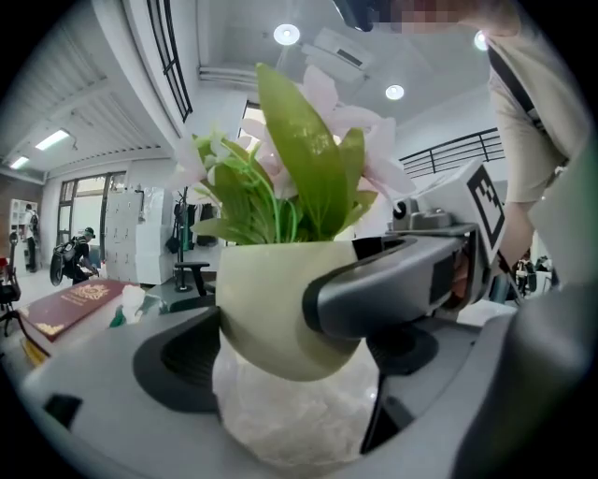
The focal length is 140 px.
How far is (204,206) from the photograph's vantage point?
2146 mm

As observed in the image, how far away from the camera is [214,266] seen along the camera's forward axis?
2464 mm

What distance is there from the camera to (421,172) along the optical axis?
124.91 inches

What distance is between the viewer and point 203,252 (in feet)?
7.805

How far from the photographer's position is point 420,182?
10.684 feet

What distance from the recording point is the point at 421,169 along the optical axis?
10.379ft
